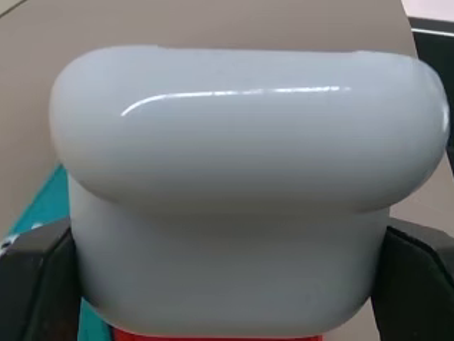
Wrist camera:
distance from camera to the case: 75 mm
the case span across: 48 mm
